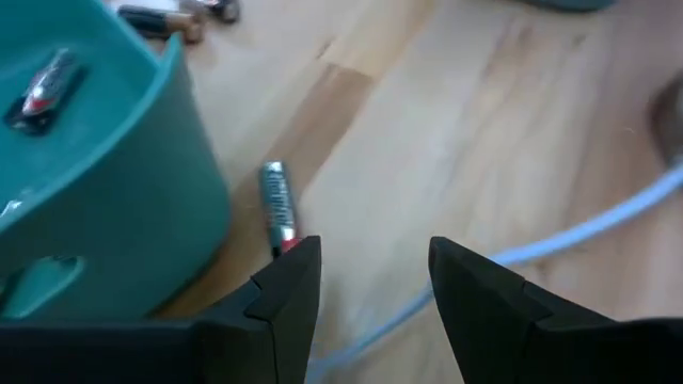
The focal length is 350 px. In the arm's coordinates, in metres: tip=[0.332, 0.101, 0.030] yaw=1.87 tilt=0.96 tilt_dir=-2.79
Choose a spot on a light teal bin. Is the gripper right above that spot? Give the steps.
Light teal bin: at (114, 217)
Spot straight below the gripper: (377, 282)
Gap right in the picture: about -0.055 m
Gap up in the picture: about -0.010 m (measured in the arm's xy plane; from this camera angle, the point appears above the landing spot)
Picture right, in the arm's axes = (cos(yaw), sin(yaw)) = (cos(1.87), sin(1.87)) = (-0.295, 0.956)
Picture up, in the arm's axes = (-sin(yaw), cos(yaw)) = (-0.956, -0.295)
Move = gap right * picture right + gap up * picture up = -0.055 * (-0.295, 0.956) + (-0.010) * (-0.956, -0.295) = (0.026, -0.050) m
Goal = tip + move = (0.332, 0.101) + (0.026, -0.050) = (0.358, 0.051) m
Length of the move = sqrt(0.026^2 + (-0.050)^2) = 0.056 m
Lined up (within 0.02 m)? 0.056 >= 0.02, so no
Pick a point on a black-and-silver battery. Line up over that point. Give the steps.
Black-and-silver battery: at (36, 106)
Spot straight below the gripper: (377, 282)
Gap right in the picture: about -0.161 m
Gap up in the picture: about 0.083 m
Picture right, in the arm's axes = (cos(yaw), sin(yaw)) = (cos(1.87), sin(1.87)) = (-0.295, 0.956)
Picture up, in the arm's axes = (-sin(yaw), cos(yaw)) = (-0.956, -0.295)
Move = gap right * picture right + gap up * picture up = -0.161 * (-0.295, 0.956) + 0.083 * (-0.956, -0.295) = (-0.032, -0.178) m
Goal = tip + move = (0.332, 0.101) + (-0.032, -0.178) = (0.300, -0.077) m
Length of the move = sqrt((-0.032)^2 + (-0.178)^2) = 0.181 m
Lined up before the move (within 0.02 m)? 0.181 >= 0.02, so no
